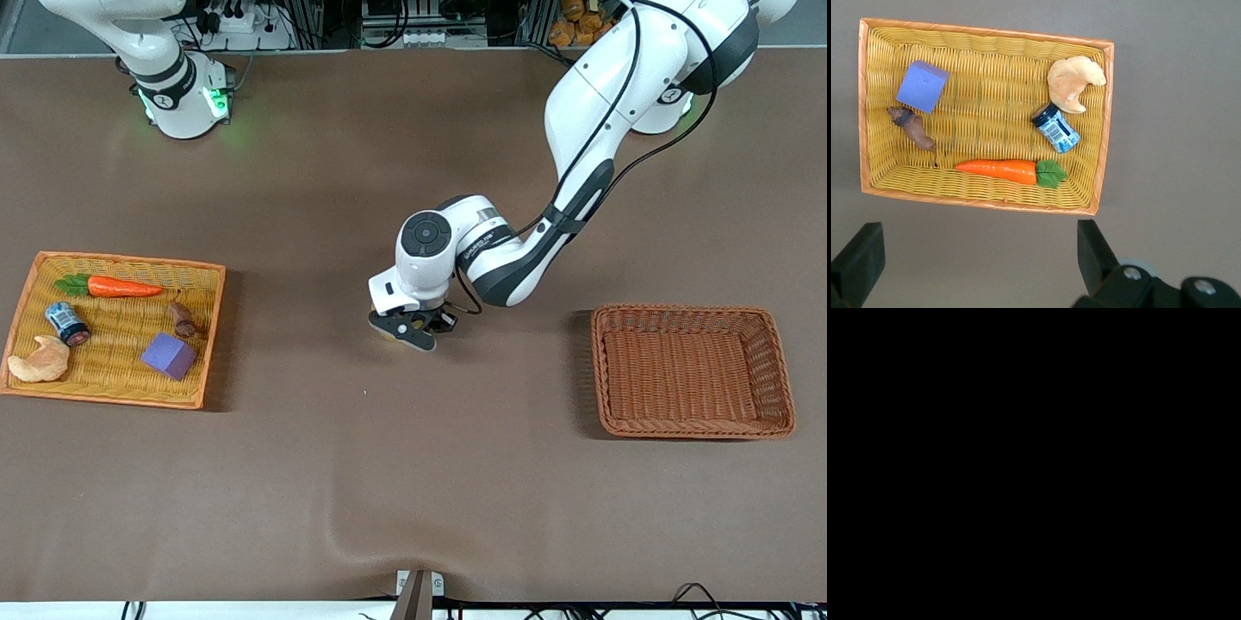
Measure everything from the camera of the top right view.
Aligning the claw with the yellow tray at pixel [865, 113] in the gripper's frame takes 0.202 m left and 0.007 m up.
Counting only the direction the gripper points, the yellow tray at pixel [865, 113] is ahead of the jaw tips by 0.356 m.
